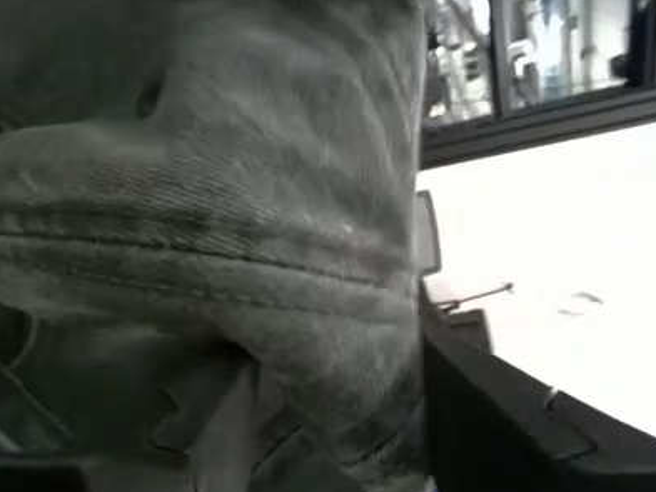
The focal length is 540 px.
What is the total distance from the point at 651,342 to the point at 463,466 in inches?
142.25

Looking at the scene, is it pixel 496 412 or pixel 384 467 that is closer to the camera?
pixel 496 412

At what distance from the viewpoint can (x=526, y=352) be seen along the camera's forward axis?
10.893ft

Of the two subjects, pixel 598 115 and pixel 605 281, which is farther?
pixel 605 281

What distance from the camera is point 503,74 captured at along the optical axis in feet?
12.220

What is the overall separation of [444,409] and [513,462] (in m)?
0.019

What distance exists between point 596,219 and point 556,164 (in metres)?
0.378

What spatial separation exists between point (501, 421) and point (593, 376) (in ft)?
11.762

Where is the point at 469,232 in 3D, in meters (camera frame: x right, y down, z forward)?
(0.839, -0.080, 3.361)

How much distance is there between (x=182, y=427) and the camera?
0.217 feet

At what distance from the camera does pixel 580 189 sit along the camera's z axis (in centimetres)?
319.2

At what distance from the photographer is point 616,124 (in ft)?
2.126

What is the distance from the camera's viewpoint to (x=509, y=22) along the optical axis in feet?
11.839

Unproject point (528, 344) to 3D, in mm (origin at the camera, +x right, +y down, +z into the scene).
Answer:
(1164, 579, 3317)

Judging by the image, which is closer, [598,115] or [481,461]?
[481,461]

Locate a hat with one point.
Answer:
(299,359)

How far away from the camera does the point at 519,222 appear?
3.286m

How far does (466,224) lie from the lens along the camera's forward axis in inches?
132.45
